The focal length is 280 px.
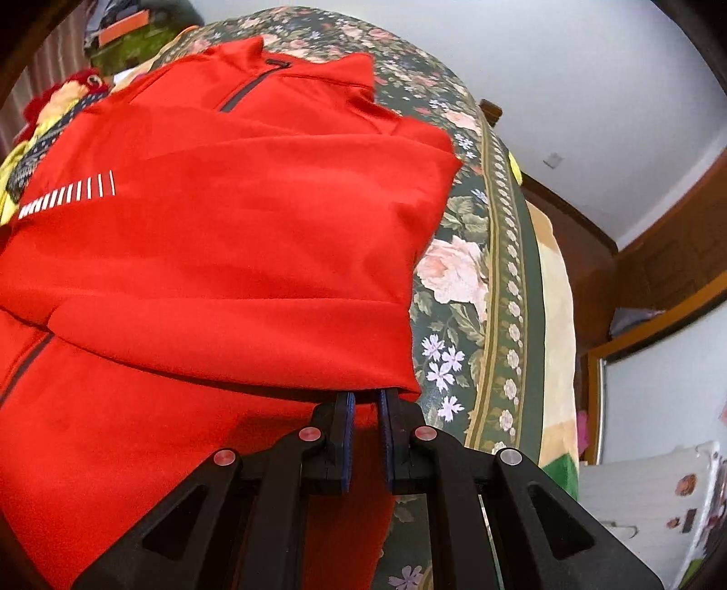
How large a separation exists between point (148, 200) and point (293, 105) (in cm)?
14.2

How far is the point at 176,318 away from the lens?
9.9 centimetres

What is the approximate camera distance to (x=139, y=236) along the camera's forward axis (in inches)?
4.43

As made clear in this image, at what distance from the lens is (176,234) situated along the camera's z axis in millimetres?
119

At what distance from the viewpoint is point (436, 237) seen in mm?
182

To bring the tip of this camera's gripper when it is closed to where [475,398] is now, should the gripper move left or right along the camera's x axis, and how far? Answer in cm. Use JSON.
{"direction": "right", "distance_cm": 5.8}

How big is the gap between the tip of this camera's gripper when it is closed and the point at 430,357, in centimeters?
3.7

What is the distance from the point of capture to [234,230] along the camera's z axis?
12.6cm

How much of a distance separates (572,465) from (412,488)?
21.3 centimetres

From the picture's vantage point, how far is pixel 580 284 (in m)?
1.139

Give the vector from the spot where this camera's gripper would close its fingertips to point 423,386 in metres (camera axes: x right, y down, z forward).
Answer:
(0.028, 0.004, 0.008)

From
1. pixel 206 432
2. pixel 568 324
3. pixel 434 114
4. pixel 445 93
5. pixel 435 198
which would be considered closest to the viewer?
pixel 206 432

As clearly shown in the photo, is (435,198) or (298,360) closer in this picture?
(298,360)

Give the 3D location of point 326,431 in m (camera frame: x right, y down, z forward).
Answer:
(-0.013, 0.040, 0.082)

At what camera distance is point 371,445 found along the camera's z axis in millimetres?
102

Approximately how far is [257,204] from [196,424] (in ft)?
0.367

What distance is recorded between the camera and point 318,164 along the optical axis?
15.8 cm

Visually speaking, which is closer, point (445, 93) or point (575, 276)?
point (445, 93)

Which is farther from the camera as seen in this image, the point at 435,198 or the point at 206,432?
the point at 435,198

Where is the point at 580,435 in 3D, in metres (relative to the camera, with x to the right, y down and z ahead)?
(0.759, 0.458, 0.696)

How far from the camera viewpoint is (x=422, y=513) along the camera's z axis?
0.345 ft

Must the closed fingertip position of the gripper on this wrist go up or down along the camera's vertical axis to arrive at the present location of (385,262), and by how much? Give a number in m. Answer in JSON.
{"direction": "up", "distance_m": 0.058}

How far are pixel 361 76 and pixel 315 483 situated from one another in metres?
0.326

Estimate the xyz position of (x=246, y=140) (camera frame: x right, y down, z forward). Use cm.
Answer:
(-8.3, -11.4, 15.4)

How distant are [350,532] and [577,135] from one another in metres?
1.751

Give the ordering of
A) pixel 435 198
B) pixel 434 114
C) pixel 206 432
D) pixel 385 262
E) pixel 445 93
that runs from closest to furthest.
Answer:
pixel 206 432
pixel 385 262
pixel 435 198
pixel 434 114
pixel 445 93

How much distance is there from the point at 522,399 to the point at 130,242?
0.247 metres
